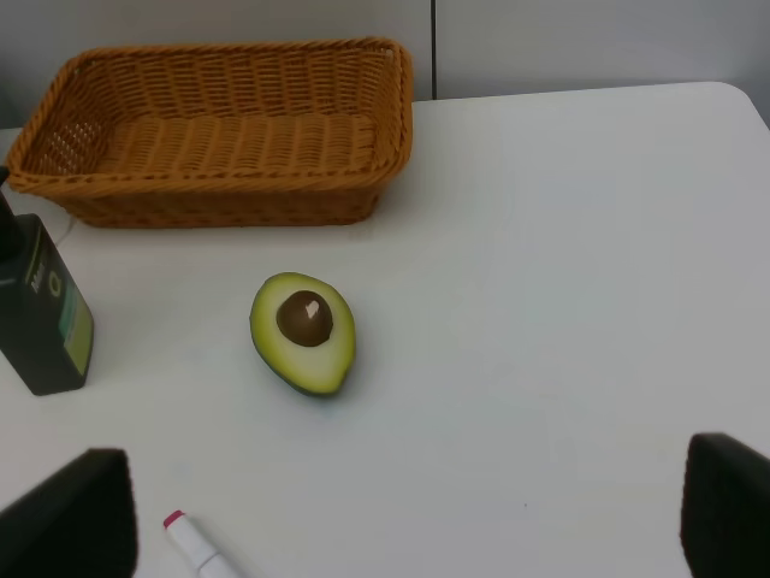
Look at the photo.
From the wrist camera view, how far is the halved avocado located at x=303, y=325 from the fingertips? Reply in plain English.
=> It measures 32.6cm.
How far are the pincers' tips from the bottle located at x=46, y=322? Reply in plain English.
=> 36.6cm from the fingertips.
